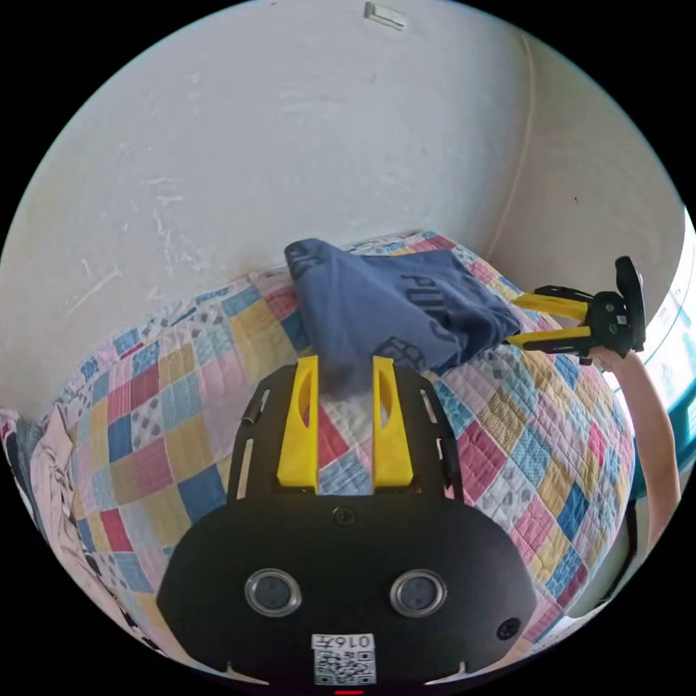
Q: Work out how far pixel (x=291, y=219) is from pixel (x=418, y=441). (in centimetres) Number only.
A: 44.3
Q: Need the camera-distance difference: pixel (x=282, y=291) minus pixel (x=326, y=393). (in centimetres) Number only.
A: 10.1
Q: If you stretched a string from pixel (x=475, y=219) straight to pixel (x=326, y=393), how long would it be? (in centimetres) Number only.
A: 100.3
